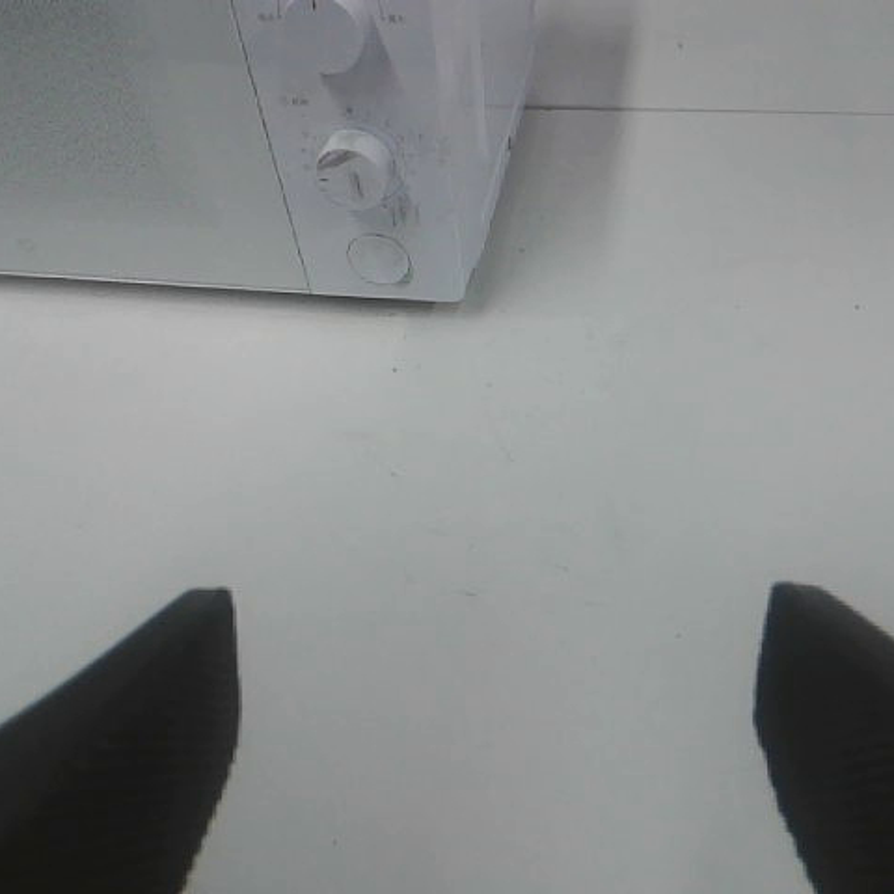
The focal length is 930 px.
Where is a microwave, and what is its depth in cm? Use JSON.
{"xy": [315, 148], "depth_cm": 46.7}
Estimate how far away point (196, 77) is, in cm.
44.9
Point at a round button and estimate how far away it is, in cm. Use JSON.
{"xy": [377, 259], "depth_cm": 51.5}
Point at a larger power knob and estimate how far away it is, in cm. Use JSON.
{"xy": [328, 28], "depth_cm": 40.3}
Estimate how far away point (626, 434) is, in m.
0.475
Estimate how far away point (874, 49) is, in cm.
72.3
